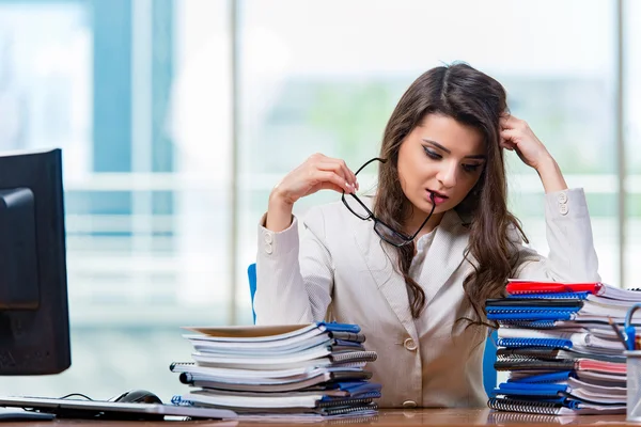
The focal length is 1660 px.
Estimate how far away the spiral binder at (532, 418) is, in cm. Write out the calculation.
Opposite edges: (487, 417), (566, 422)
Real size ~ 9.3 cm
Size in the image = sqrt((566 - 487)**2 + (422 - 417)**2) = 79 px
Depth = focal length * real size / size in the image = 1660 * 9.3 / 79 = 195.4 cm
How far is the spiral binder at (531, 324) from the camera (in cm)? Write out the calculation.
Opposite edges: (500, 324), (555, 324)
Real size ~ 6.8 cm
Size in the image = 555 - 500 = 55 px
Depth = focal length * real size / size in the image = 1660 * 6.8 / 55 = 205.2 cm
